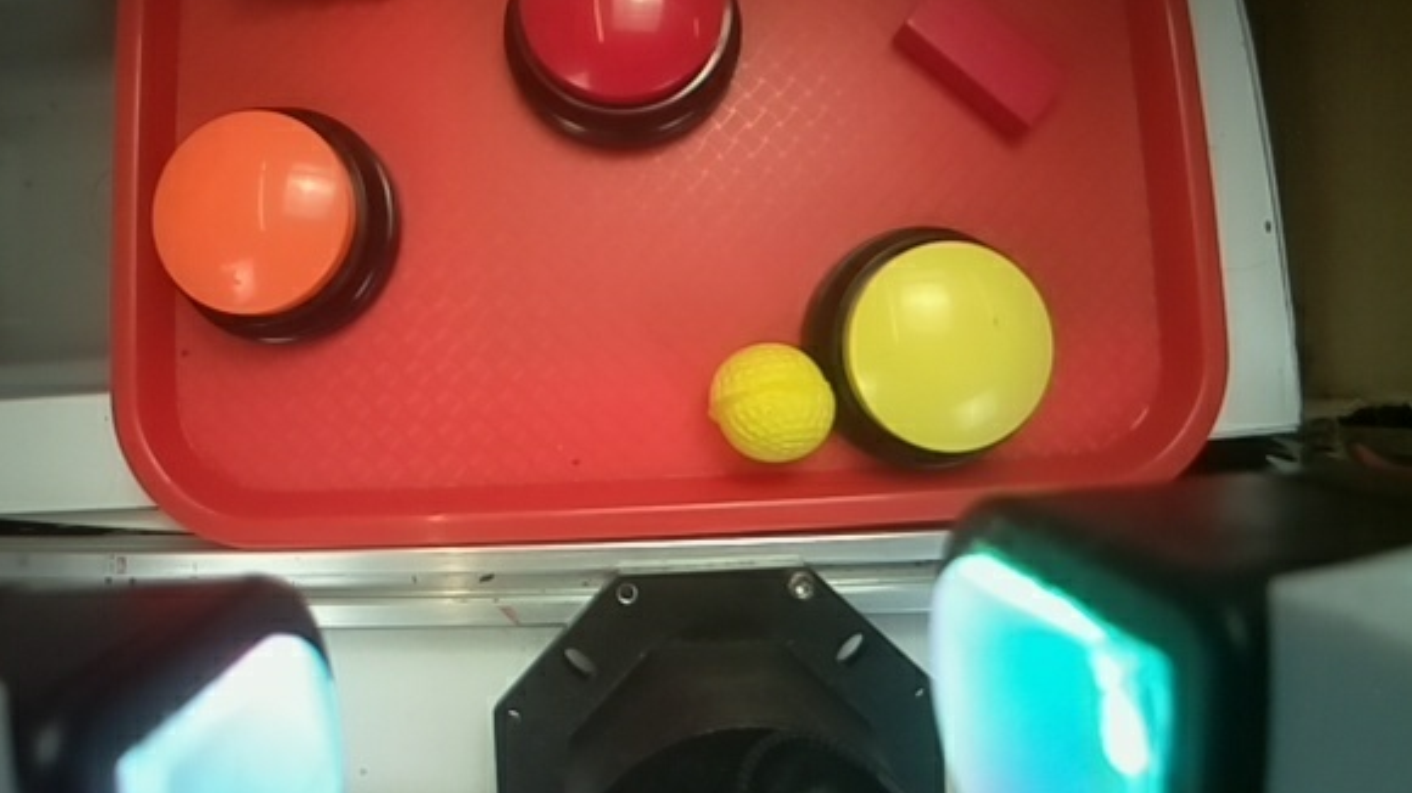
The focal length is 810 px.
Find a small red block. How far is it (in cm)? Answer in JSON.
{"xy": [955, 35], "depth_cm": 31.5}
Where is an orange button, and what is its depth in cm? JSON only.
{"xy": [256, 205], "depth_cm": 28.6}
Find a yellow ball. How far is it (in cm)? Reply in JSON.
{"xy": [770, 397], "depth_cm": 28.6}
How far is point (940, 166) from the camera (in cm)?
32.4
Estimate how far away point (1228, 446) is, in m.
0.324
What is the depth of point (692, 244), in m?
0.320
